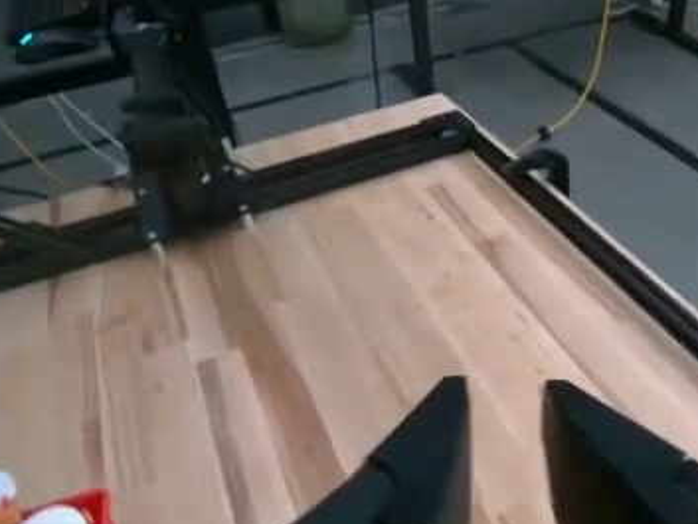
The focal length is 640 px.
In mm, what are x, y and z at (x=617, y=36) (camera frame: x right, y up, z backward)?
(1550, 1304, -3550)

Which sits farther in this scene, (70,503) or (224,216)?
(224,216)

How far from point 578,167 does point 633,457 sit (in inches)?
105.23

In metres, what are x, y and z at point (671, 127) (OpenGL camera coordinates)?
(1.431, 0.603, -2.687)

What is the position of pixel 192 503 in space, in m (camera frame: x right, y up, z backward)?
(-0.119, -0.188, -0.512)

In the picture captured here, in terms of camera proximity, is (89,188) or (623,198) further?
(623,198)

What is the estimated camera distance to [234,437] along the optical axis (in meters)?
0.556

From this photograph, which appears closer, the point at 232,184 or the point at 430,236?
the point at 430,236

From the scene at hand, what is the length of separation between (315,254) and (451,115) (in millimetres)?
337

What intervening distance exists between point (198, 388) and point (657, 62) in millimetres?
3381

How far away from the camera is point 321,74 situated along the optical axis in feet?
11.510

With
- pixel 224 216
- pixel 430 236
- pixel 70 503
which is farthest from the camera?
pixel 224 216

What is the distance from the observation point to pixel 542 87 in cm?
317.9

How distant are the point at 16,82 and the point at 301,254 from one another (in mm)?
717

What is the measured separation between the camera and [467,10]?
163.52 inches

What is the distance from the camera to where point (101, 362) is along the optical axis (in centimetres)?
66.0

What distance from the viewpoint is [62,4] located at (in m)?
1.348

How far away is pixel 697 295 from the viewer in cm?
185.2

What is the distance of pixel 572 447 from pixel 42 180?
10.512 ft

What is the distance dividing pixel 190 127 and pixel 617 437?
722mm

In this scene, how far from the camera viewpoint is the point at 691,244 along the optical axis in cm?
205.3

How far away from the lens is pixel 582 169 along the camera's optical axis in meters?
2.529

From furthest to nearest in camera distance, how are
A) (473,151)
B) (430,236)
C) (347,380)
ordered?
(473,151), (430,236), (347,380)
